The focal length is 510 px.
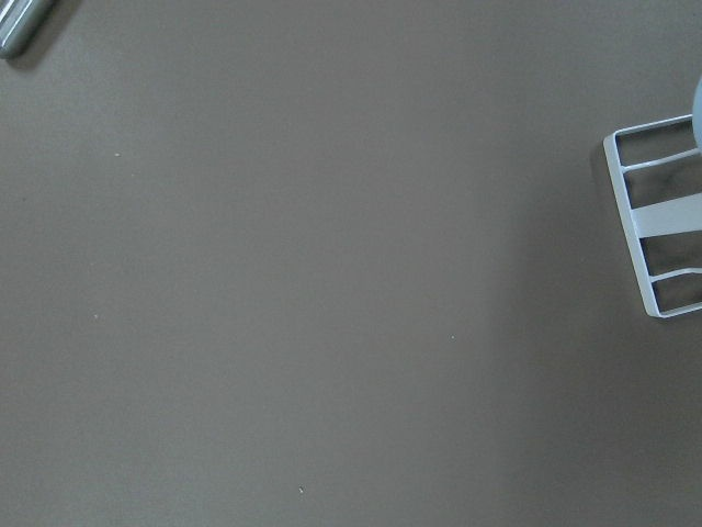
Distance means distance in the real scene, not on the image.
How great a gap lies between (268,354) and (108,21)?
27.7cm

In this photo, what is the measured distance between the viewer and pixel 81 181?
376 mm

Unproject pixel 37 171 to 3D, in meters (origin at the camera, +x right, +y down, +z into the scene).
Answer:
(-0.233, -0.070, 0.378)

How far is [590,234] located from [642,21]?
0.529 feet

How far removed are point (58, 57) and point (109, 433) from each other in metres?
0.281

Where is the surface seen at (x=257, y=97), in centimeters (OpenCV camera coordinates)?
(-6.9, -12.4, 37.5)

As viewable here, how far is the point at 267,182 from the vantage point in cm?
37.2

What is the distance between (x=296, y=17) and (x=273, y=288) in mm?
200

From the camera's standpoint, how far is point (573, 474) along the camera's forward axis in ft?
1.183

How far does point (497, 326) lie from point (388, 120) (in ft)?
0.553

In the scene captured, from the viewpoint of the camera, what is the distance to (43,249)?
1.230 feet

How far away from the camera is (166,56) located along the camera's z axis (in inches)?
14.86

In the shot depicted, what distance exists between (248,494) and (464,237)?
24.0 cm

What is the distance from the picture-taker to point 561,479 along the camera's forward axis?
0.360 metres

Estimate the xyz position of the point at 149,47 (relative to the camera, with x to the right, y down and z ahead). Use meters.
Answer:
(-0.150, -0.163, 0.378)

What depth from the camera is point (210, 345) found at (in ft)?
1.207

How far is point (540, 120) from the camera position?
0.370 metres

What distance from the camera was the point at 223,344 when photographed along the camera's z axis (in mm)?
368
